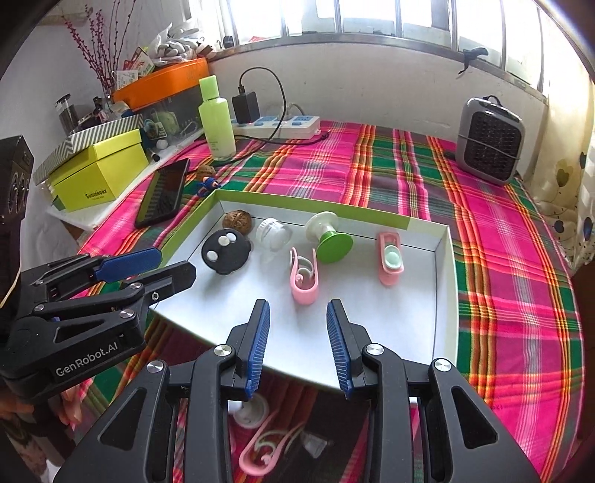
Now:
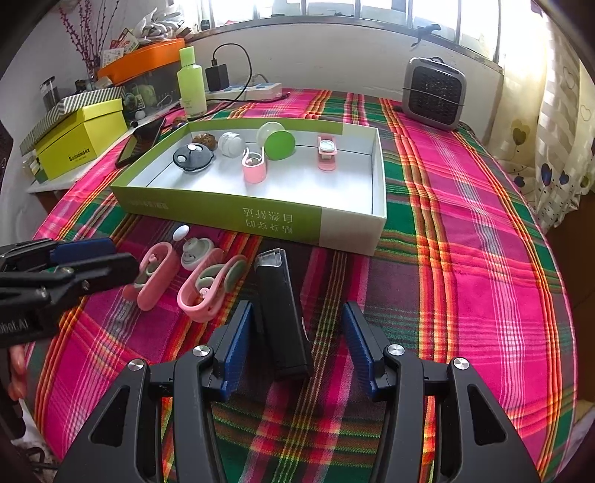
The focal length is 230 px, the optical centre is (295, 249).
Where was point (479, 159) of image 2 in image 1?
[532, 228]
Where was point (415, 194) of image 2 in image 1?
[477, 315]
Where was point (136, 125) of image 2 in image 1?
[157, 158]
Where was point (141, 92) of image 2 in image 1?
[161, 120]
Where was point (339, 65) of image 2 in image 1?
[381, 93]
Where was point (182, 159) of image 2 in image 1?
[214, 256]
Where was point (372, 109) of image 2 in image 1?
[423, 158]
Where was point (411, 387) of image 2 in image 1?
on the gripper
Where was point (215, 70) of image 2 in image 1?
[243, 99]
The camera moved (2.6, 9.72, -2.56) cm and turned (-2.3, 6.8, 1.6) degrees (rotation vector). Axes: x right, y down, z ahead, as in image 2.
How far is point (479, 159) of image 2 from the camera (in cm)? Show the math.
Same point in image 1: (532, 228)
Lens distortion: too large to triangulate
Depth: about 26.2 cm
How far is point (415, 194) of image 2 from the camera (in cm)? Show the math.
Same point in image 1: (477, 315)
Lens distortion: too large to triangulate
Depth: about 19.2 cm
